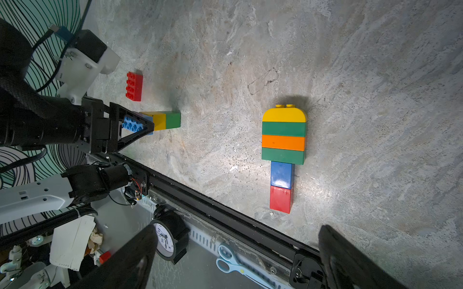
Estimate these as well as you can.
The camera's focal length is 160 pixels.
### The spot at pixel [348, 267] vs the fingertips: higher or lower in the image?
lower

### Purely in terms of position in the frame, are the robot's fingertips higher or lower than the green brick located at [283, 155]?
lower

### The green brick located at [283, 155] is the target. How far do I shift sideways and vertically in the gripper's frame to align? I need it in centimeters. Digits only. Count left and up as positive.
(-7.1, -3.9)

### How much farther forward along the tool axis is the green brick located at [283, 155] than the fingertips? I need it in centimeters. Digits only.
15.1

